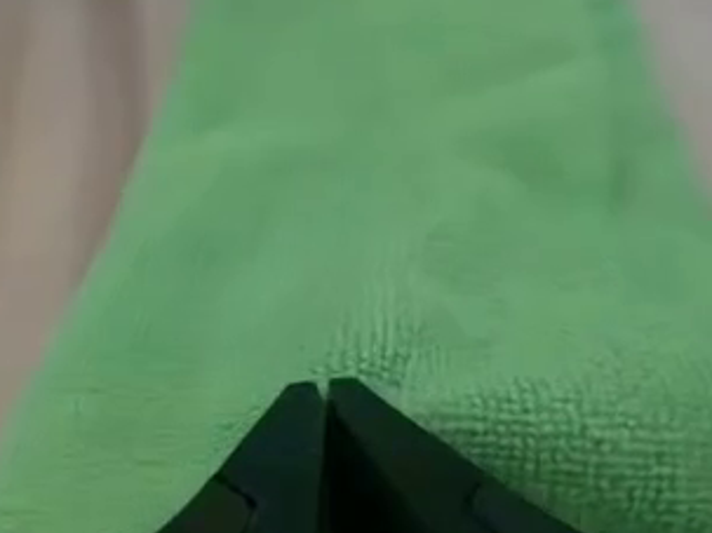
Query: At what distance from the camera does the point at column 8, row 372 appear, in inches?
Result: 7.1 inches
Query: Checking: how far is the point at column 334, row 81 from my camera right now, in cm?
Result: 24.2 centimetres
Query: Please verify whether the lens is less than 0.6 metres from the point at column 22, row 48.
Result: yes
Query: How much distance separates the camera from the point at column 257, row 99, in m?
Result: 0.234 metres
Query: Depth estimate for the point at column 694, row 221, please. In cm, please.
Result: 20.6 centimetres
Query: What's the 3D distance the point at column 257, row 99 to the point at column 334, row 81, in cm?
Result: 2.6 centimetres
